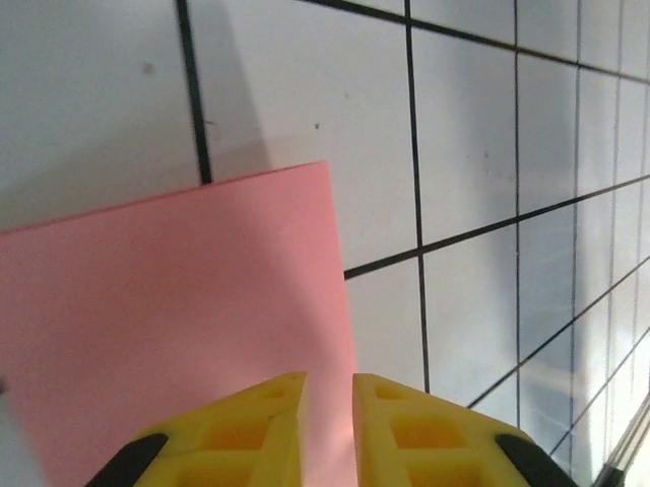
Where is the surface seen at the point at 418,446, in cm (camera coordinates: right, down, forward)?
(1.7, 3.7, 7.3)

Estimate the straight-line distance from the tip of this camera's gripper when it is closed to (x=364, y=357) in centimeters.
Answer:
7.8

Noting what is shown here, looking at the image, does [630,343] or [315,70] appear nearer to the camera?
[315,70]

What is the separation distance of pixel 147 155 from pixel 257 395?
0.070 m

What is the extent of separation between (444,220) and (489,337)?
8.7 cm

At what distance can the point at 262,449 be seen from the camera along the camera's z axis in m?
0.061

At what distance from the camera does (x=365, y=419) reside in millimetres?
70

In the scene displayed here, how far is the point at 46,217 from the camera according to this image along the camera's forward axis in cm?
9.4

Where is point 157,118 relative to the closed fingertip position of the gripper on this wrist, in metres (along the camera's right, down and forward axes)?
(-0.046, -0.069, 0.014)

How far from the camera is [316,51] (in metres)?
0.140

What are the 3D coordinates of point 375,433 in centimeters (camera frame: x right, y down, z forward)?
(0.8, 3.0, 6.5)

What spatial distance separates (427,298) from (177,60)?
14.6 cm

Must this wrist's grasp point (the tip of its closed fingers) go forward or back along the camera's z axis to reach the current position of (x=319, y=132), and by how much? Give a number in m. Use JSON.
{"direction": "forward", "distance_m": 0.050}

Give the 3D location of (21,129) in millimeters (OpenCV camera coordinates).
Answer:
(-68, -26, 89)

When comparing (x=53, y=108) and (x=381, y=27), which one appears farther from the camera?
(x=381, y=27)

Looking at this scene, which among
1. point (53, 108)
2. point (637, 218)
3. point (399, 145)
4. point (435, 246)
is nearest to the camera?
point (53, 108)

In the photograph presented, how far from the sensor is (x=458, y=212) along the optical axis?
0.676 feet

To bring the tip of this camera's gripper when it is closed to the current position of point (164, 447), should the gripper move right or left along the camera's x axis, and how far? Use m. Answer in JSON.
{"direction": "left", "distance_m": 0.026}

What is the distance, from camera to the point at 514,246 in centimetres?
25.0

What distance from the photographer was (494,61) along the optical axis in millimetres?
217

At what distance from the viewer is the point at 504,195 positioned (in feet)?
0.774

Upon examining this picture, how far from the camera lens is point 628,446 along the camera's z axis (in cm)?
49.1

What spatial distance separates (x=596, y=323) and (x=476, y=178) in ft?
0.849

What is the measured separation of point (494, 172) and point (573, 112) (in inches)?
4.98

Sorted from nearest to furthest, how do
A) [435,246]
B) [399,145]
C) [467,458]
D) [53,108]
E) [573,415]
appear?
[467,458] → [53,108] → [399,145] → [435,246] → [573,415]

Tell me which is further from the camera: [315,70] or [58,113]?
[315,70]

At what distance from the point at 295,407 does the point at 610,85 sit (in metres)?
0.407
